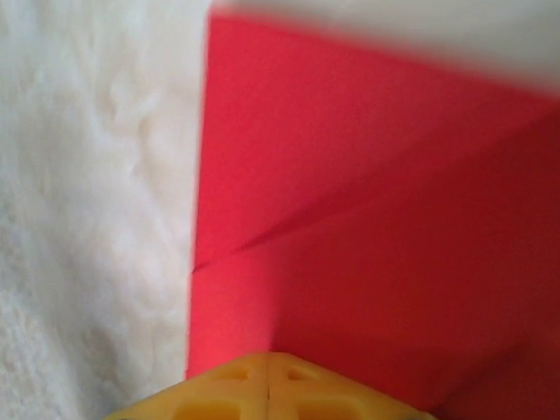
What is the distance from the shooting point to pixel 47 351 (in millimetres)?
241

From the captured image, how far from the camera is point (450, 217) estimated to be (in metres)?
0.059

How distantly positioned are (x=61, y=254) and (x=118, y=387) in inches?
2.43

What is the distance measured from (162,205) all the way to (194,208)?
0.015 meters

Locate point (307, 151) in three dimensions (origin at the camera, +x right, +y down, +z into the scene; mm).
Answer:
(5, -10, 73)

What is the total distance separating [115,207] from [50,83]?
5.6cm

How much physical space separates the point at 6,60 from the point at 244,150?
157mm

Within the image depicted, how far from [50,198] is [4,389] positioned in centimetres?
32.0

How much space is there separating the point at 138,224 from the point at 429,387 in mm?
90

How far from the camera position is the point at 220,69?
0.278 feet

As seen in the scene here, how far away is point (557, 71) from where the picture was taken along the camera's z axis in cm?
4.7

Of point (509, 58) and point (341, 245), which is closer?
point (509, 58)

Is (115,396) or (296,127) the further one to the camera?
(115,396)

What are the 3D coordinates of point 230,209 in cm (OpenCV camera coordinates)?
(-1.1, 0.0, 9.1)

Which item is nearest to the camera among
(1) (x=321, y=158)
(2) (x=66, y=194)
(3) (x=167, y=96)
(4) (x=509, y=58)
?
(4) (x=509, y=58)

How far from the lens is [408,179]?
6.2 cm

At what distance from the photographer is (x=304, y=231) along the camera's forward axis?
0.078m

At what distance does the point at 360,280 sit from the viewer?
2.84 inches

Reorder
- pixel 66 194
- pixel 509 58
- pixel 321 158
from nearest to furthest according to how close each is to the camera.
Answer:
pixel 509 58
pixel 321 158
pixel 66 194

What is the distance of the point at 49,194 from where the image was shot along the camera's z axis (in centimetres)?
17.8

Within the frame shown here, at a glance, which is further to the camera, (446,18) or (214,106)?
(214,106)

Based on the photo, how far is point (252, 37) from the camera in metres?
0.077

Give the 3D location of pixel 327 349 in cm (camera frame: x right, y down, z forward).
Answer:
(0.9, 2.6, 8.0)
